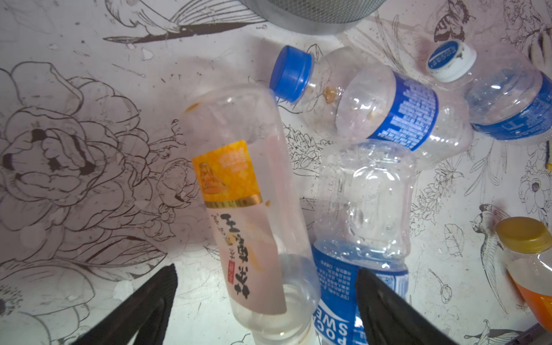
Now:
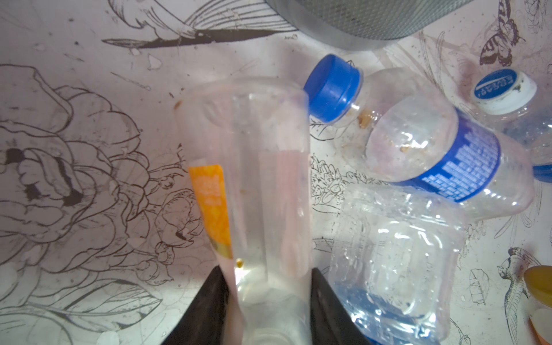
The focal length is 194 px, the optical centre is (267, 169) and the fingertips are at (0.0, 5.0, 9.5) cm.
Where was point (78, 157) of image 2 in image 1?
[89, 134]
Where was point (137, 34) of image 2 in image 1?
[132, 32]
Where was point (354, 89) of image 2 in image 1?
[308, 71]
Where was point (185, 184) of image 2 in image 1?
[180, 154]
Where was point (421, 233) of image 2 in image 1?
[384, 173]
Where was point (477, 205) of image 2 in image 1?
[428, 150]
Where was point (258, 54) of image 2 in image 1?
[234, 43]
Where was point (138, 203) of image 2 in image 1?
[141, 171]
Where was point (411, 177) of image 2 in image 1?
[369, 135]
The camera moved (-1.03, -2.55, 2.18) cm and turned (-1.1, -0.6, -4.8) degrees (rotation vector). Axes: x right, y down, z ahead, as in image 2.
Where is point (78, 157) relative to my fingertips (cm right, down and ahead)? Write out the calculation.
In image 1: (89, 134)
Lens distortion: small
With the camera's turn undone = (89, 134) rotated by (1.1, 0.6, 4.8) degrees = (96, 116)
Parallax in y = 116 - 157 = -41 px
Pixels from centre = 116 - 169 = -53 px
Depth = (focal length × move down - pixels from centre × move ahead) / parallax = (194 × (-2.55) - (-53) × 2.18) / (-41) = (-494.7 - (-115.54)) / (-41) = -379.16 / (-41) = 9.2 cm
Right of the camera = (x - centre x) × depth / focal length = (78 - 267) × 9.2 / 194 = -9.0 cm
Down from the camera = (y - centre y) × depth / focal length = (157 - 169) × 9.2 / 194 = -0.6 cm
From the fingertips = (right, down, depth) - fingertips = (-9.0, -0.6, 9.2) - (0.0, 5.0, 9.5) = (-9.0, -5.6, -0.3) cm
Would closing now pinch that exact spot? no
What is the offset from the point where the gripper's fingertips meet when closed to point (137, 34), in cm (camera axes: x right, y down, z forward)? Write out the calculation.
In image 1: (132, 32)
Lens distortion: small, but non-square pixels can throw off triangulation
Estimated depth ≈ 10.4 cm
Right of the camera ≈ -6.9 cm
Down from the camera ≈ -6.8 cm
From the fingertips = (right, down, depth) - fingertips = (-6.9, -6.8, 10.4) - (0.0, 5.0, 9.5) = (-6.9, -11.8, 0.9) cm
Would closing now pinch that exact spot? no
